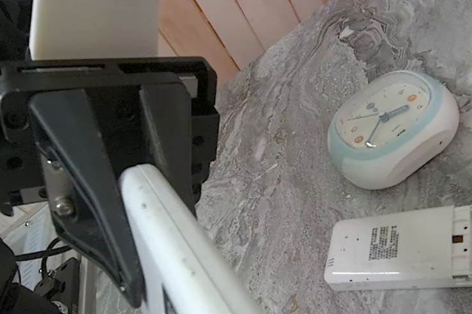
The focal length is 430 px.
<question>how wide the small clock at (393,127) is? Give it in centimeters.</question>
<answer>10.2 cm</answer>
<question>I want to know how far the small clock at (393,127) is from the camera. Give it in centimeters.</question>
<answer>34.0 cm</answer>
